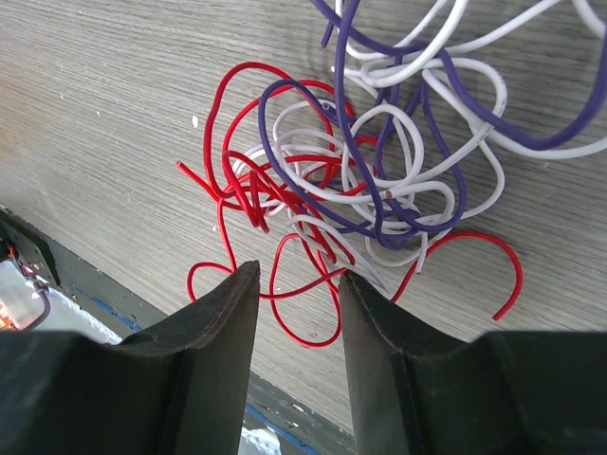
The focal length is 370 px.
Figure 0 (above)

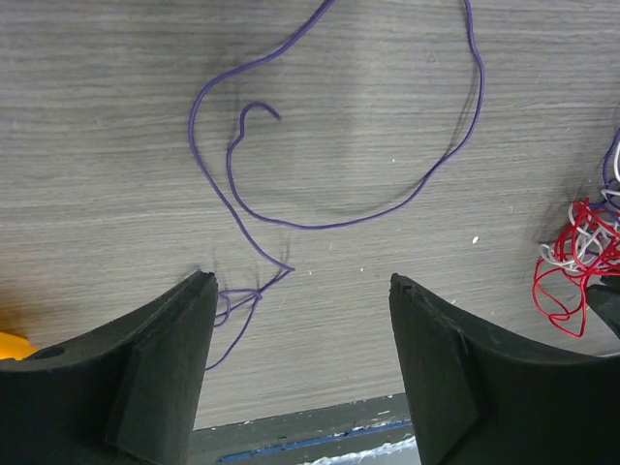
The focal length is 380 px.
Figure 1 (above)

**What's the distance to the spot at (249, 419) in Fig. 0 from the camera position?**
32.8 centimeters.

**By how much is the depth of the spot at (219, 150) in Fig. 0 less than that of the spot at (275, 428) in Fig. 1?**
17.9 centimeters.

